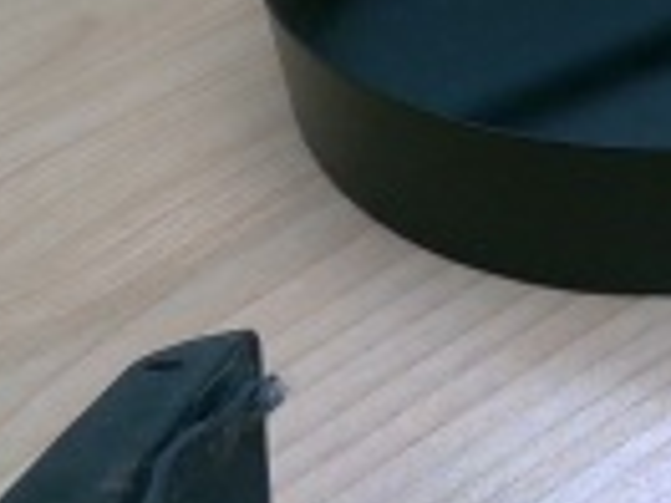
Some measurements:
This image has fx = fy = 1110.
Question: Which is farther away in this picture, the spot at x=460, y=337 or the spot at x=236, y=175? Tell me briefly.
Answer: Probably the spot at x=236, y=175.

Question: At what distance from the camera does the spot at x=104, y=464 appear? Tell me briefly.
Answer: That's 82 mm.

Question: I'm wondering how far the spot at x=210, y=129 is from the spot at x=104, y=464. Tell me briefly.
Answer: ~151 mm

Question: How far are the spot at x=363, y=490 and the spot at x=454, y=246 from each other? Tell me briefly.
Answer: About 47 mm, straight-line.

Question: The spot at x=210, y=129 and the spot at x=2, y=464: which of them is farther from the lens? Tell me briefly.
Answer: The spot at x=210, y=129, it's more distant.

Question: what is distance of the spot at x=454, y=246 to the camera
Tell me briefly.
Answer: Roughly 184 mm.

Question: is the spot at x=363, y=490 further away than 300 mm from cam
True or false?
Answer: False.

